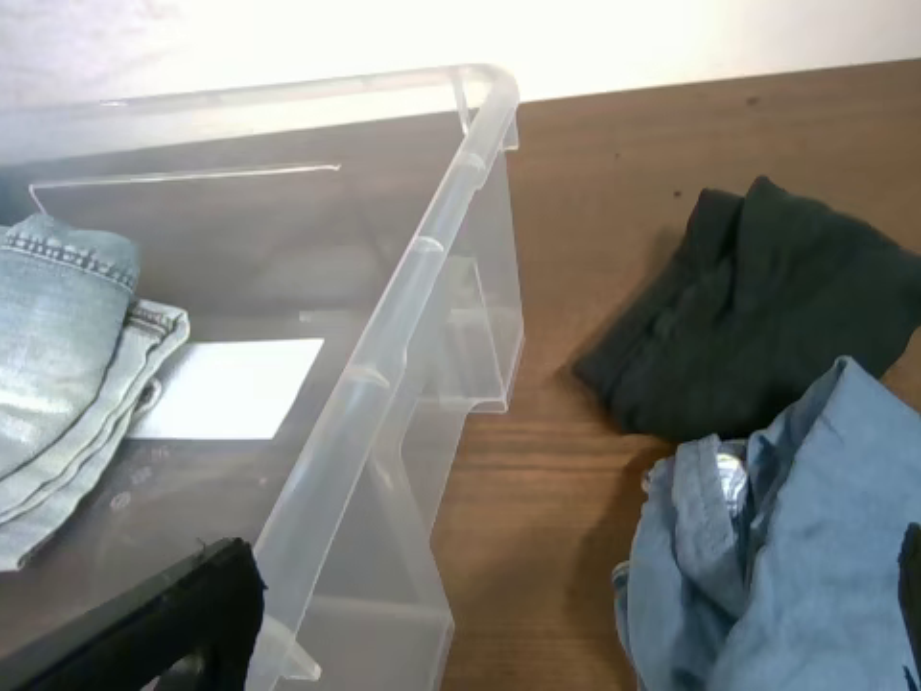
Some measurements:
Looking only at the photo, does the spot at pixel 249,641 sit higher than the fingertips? No.
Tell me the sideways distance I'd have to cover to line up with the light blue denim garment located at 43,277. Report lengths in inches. Around 9.7 inches to the left.
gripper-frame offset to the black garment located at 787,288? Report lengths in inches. Shift 4.0 inches to the right, 0.8 inches down and 7.3 inches forward.
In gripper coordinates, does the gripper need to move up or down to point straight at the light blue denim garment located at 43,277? Move the gripper down.
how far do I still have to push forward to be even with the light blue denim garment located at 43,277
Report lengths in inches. 8.1 inches ahead.
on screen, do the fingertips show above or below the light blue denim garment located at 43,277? The fingertips appear below the light blue denim garment located at 43,277 in the shot.
